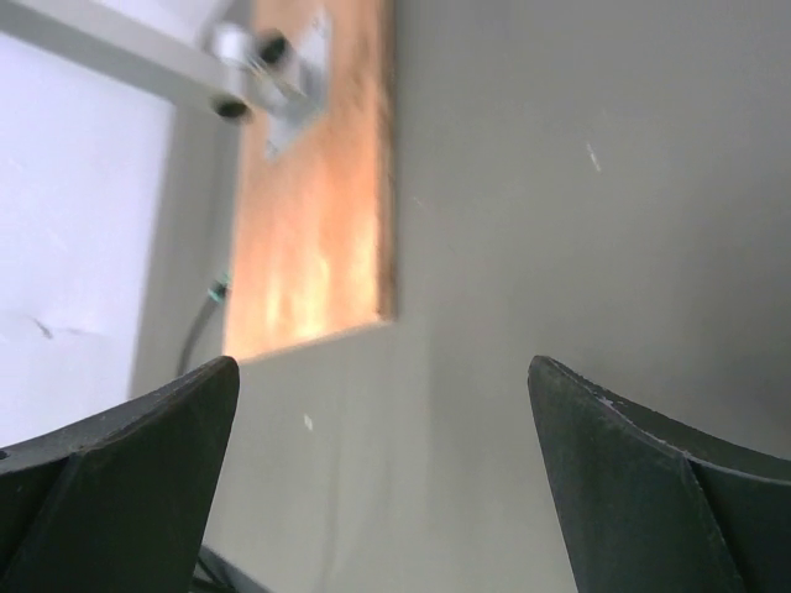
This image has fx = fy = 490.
1. fingers to the wooden board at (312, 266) how far
Report lengths in m. Reply in plain English.
The gap is 0.209 m.
